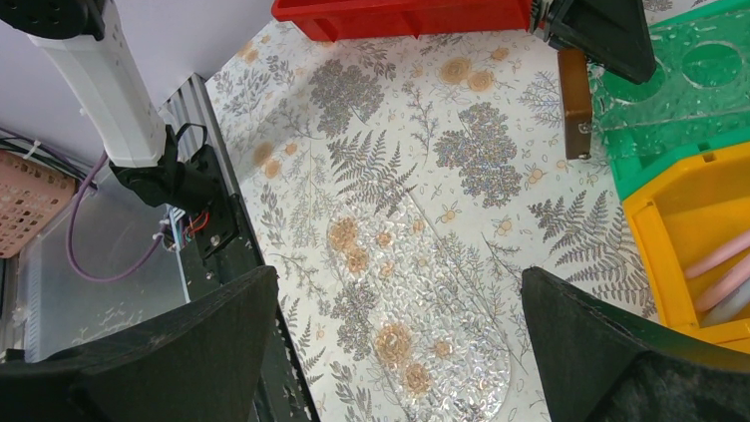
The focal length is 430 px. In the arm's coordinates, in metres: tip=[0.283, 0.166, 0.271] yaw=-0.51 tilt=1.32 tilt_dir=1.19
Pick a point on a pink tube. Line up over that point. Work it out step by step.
Pink tube: pixel (744, 240)
Where the gripper would land: (542, 356)
Offset right in the picture ≈ 0.154 m
Offset up in the picture ≈ 0.065 m
Picture right, in the arm's axes = (cos(yaw), sin(yaw)) = (cos(-0.51), sin(-0.51)) = (0.873, -0.488)
Picture up, in the arm's axes = (-sin(yaw), cos(yaw)) = (0.488, 0.873)
Move = offset right × picture right + offset up × picture up = 0.154 × (0.873, -0.488) + 0.065 × (0.488, 0.873) = (0.166, -0.018) m
Goal = tip + move = (0.283, 0.166) + (0.166, -0.018) = (0.449, 0.148) m
Distance to move = √(0.166² + (-0.018)²) = 0.167 m
Lined up before moving (within 0.02 m)? 0.167 ≥ 0.02, so no
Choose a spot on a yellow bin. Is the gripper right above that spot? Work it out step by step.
Yellow bin: pixel (730, 186)
Where the gripper would land: (542, 356)
Offset right in the picture ≈ 0.157 m
Offset up in the picture ≈ 0.108 m
Picture right, in the arm's axes = (cos(yaw), sin(yaw)) = (cos(-0.51), sin(-0.51)) = (0.873, -0.488)
Picture up, in the arm's axes = (-sin(yaw), cos(yaw)) = (0.488, 0.873)
Move = offset right × picture right + offset up × picture up = 0.157 × (0.873, -0.488) + 0.108 × (0.488, 0.873) = (0.190, 0.018) m
Goal = tip + move = (0.283, 0.166) + (0.190, 0.018) = (0.473, 0.184) m
Distance to move = √(0.190² + 0.018²) = 0.191 m
Lined up (within 0.02 m)? 0.191 ≥ 0.02, so no
